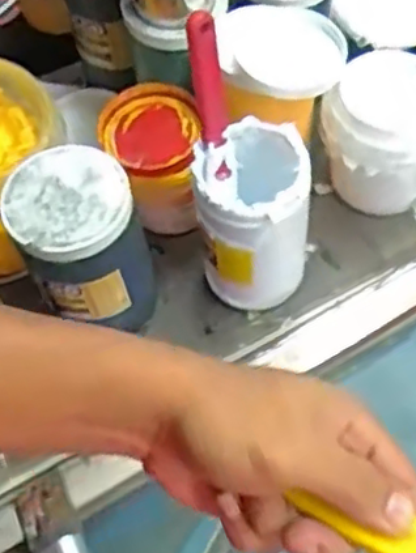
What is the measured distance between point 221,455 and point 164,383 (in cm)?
3.7

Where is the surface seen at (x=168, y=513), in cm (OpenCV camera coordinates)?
(-3.0, 18.7, 64.0)

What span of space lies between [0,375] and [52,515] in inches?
12.56

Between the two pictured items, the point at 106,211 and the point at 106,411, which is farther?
the point at 106,211

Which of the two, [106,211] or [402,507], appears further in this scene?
[106,211]

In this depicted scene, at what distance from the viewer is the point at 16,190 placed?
597 millimetres

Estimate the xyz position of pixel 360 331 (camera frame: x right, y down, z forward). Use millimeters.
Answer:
(140, 50, 707)

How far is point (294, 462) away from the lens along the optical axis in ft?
1.025

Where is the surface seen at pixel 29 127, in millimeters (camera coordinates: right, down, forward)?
(-154, -131, 697)

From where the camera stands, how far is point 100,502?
0.648m

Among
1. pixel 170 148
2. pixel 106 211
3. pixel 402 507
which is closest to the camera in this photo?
pixel 402 507

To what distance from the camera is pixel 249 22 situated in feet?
2.210

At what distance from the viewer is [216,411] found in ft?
1.050

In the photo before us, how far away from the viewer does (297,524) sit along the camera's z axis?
32.5 cm

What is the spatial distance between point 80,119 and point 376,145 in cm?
32.5

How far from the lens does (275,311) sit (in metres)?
0.733

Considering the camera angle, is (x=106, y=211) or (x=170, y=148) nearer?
(x=106, y=211)

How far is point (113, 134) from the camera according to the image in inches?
28.76

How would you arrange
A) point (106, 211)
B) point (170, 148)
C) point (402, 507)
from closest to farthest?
1. point (402, 507)
2. point (106, 211)
3. point (170, 148)

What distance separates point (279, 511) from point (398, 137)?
1.474 feet

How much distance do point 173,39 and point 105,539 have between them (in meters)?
0.414

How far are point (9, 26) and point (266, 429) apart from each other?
0.729 m

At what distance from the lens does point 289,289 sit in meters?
0.710
